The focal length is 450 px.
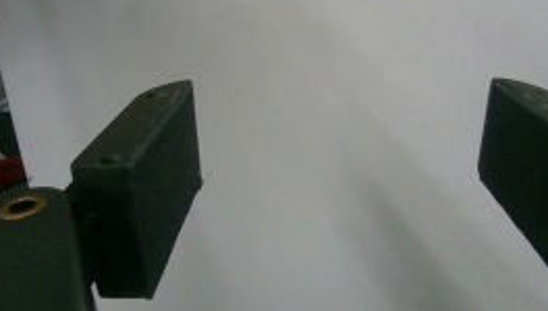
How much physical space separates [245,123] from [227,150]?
0.049 ft

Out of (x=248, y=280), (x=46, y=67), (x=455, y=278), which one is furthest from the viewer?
(x=46, y=67)

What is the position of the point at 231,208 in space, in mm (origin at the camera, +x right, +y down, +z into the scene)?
(-16, 20, 181)

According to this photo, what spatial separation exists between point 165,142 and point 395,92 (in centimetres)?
12.5

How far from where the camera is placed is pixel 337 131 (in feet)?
0.605

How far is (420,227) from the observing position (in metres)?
0.155

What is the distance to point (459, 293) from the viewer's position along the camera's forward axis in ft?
0.461

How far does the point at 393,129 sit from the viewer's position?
17.7 cm

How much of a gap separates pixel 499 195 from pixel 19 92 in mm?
252

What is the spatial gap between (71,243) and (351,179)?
0.121 meters

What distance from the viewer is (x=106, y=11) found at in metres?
0.275

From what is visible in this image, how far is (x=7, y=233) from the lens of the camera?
68 mm

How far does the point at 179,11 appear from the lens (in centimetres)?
25.5

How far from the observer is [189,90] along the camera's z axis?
10.0cm

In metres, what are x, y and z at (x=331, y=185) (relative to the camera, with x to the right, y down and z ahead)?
(0.022, 0.011, 0.173)

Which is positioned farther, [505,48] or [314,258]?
[505,48]

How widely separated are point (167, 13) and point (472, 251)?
0.664ft

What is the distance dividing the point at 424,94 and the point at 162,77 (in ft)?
0.421

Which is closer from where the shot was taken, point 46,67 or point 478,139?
point 478,139

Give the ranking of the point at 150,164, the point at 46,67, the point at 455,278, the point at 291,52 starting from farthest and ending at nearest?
the point at 46,67
the point at 291,52
the point at 455,278
the point at 150,164

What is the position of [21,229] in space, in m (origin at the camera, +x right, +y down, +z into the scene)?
(-0.036, 0.010, 0.069)

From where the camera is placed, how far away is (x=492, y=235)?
0.146 metres
